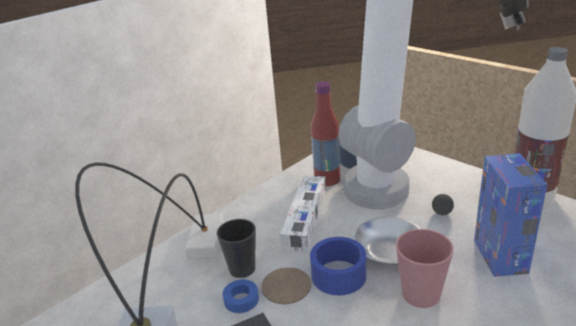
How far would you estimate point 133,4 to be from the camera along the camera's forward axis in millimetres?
1179

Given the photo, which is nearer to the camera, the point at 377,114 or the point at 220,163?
the point at 377,114

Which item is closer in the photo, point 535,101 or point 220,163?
point 535,101

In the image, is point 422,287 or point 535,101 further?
point 535,101

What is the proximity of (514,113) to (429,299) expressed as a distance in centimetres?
67.8

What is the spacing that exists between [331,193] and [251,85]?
20.79 inches

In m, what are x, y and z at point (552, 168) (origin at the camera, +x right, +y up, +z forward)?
(0.500, -0.011, 0.970)

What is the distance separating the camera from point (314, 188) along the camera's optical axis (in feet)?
3.530

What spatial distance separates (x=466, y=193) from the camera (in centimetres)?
108.3

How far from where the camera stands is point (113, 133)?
1243 mm

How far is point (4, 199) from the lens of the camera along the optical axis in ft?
3.633

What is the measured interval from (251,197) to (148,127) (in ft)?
1.184

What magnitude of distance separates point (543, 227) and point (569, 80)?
275mm

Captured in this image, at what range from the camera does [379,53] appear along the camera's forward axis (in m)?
0.937

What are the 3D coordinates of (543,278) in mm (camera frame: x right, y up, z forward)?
(425, -192, 856)

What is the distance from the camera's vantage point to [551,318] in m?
0.783

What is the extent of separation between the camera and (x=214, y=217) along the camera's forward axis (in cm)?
103.7
